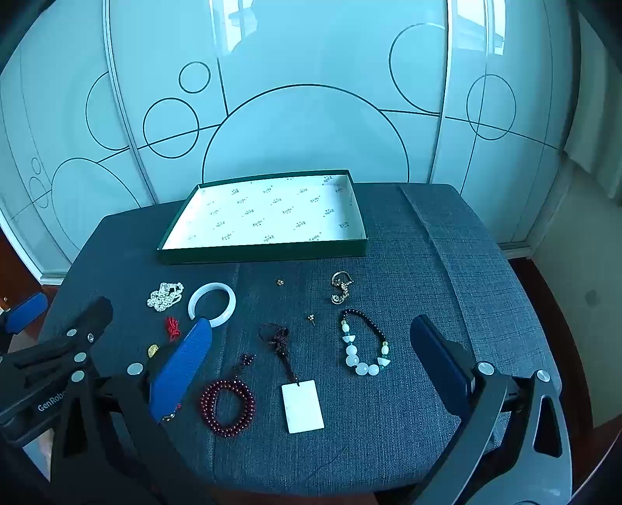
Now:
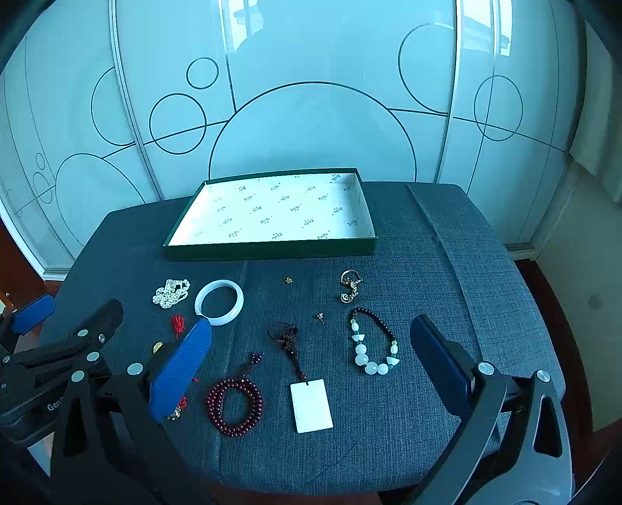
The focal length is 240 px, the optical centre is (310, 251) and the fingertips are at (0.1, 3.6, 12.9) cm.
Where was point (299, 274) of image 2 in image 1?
[291, 276]
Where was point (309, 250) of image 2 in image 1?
[300, 252]
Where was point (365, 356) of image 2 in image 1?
[356, 356]
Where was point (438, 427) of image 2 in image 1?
[430, 428]
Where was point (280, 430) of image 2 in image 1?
[272, 430]
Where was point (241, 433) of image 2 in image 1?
[234, 434]
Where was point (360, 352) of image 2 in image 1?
[351, 353]
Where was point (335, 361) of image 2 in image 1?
[326, 362]
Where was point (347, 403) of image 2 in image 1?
[338, 403]
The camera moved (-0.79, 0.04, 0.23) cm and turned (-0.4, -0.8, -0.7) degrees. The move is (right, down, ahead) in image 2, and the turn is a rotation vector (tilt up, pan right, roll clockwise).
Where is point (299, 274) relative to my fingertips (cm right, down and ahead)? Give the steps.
In image 1: (291, 276)
Lens distortion: small
Without the rotation = (291, 276) rotated by (0.4, 0.8, 0.7) degrees = (294, 274)
Shift in x = 294 - 299 = -5 px, too small to triangulate
Estimated depth ≈ 32.4 cm
Right of the camera = (x - centre x) · depth / focal length = (299 - 310) · 32.4 / 240 = -1.5 cm
Down from the camera = (y - centre y) · depth / focal length = (274 - 251) · 32.4 / 240 = 3.1 cm
Offset = (right, down, depth) - fingertips = (-1.5, 3.1, 32.4) - (0.1, 3.6, 12.9) = (-1.6, -0.5, 19.5) cm
Between the fingers? no
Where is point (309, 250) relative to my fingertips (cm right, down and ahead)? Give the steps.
In image 1: (300, 252)
Lens distortion: small
Without the rotation = (300, 252) rotated by (0.4, 0.8, 0.7) degrees = (303, 250)
Shift in x = 303 - 309 = -6 px, too small to triangulate
Estimated depth ≈ 33.3 cm
Right of the camera ≈ -0.2 cm
Down from the camera ≈ 0.0 cm
Offset = (right, down, depth) - fingertips = (-0.2, 0.0, 33.3) - (0.1, 3.6, 12.9) = (-0.3, -3.6, 20.4) cm
Between the fingers? no
